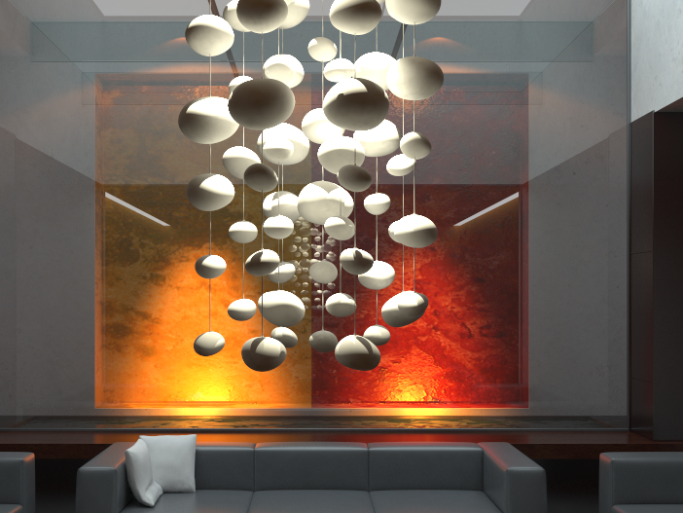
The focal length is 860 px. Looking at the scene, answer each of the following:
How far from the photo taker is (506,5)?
6.92 metres

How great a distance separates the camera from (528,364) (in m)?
6.79

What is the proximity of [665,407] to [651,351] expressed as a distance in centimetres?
41

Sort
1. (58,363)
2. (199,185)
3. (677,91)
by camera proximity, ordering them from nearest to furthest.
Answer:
(199,185)
(677,91)
(58,363)

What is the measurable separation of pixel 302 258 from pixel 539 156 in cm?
203

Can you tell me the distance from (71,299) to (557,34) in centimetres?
434

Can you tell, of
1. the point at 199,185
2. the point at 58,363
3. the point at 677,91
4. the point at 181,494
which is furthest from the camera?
the point at 58,363

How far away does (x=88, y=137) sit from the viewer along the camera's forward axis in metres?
6.76

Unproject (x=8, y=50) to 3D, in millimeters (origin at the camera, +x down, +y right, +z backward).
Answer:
(-1618, -2617, -6772)

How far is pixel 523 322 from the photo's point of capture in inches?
268

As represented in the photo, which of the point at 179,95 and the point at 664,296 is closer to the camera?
the point at 664,296

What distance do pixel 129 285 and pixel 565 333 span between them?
3.44 meters

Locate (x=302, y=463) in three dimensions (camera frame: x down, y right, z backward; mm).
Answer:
(1362, -259, -5608)

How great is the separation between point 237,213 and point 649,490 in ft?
11.6

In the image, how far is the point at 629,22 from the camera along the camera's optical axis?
6.94 meters

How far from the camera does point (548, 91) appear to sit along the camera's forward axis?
22.6ft

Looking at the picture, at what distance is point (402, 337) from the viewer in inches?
266

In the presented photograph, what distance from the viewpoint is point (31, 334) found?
667cm

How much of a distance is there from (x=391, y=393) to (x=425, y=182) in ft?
5.51

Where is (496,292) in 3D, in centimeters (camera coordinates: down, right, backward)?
(28, 121, -681)

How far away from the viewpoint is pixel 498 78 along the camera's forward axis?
6.89 meters

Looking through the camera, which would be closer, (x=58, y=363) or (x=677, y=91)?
(x=677, y=91)
